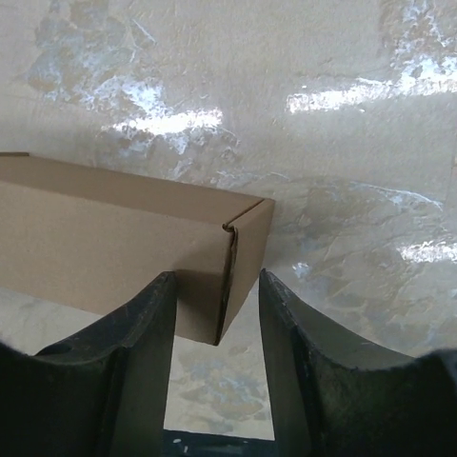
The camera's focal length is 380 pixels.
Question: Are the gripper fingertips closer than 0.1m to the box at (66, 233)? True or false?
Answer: True.

